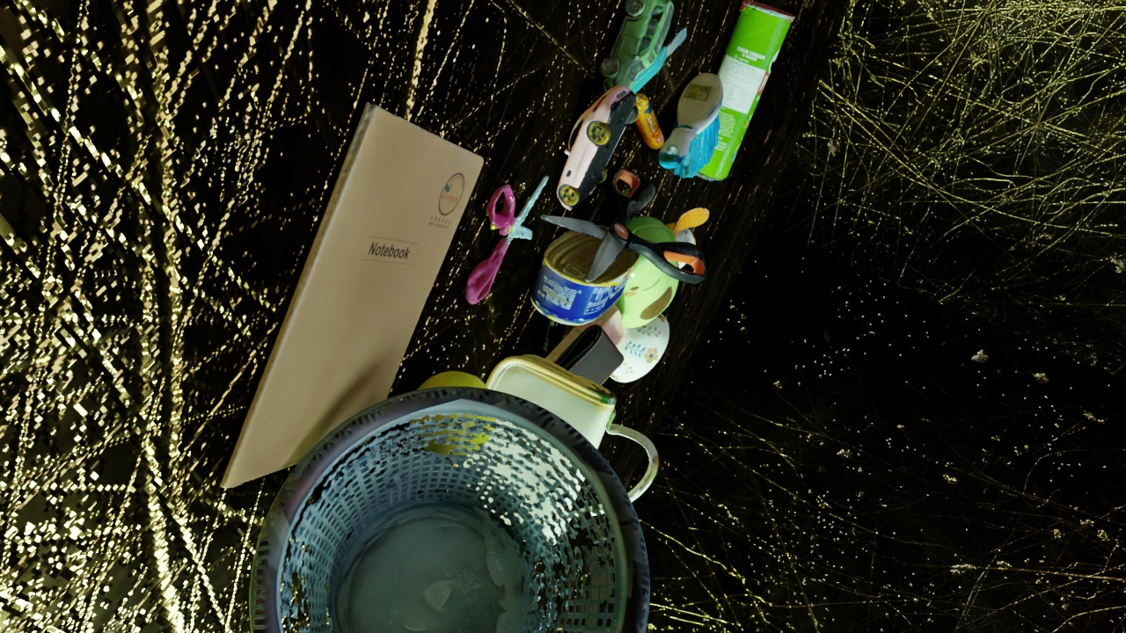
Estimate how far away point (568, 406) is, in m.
0.744
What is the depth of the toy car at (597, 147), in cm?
68.5
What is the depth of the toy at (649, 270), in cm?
96.1
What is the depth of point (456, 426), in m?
0.571
